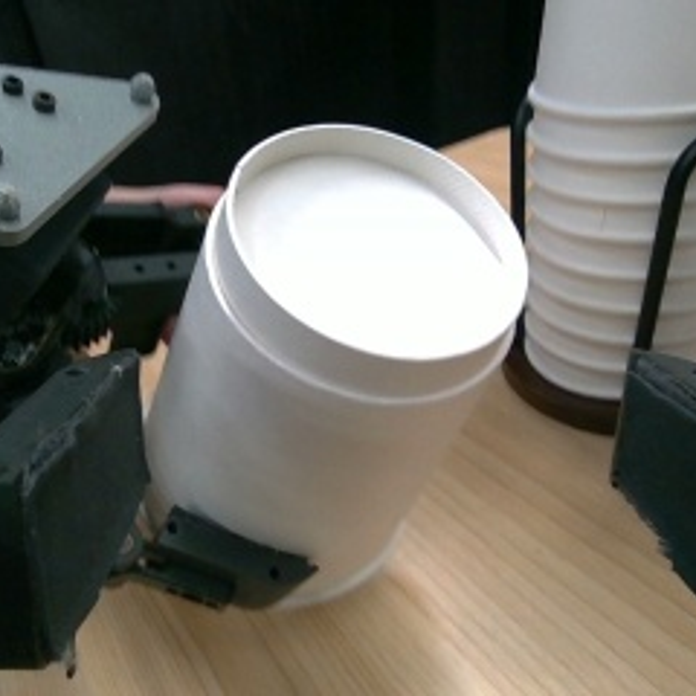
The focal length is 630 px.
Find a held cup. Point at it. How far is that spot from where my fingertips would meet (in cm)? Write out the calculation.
Where the fingertips would meet: pixel (373, 384), depth ≈ 11.2 cm
Held cup: pixel (334, 363), depth ≈ 11.6 cm
Forward = object depth - fingertip depth = 11.6 - 11.2 = 0.4 cm
Right of the fingertips ≈ -0.7 cm
Down from the fingertips ≈ -0.3 cm
Total distance = √(forward² + right² + down²) = √(0.4² + (-0.7)² + (-0.3)²) = 0.9 cm
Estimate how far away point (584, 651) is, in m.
0.195
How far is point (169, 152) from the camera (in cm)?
119.5
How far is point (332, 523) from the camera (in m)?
0.154
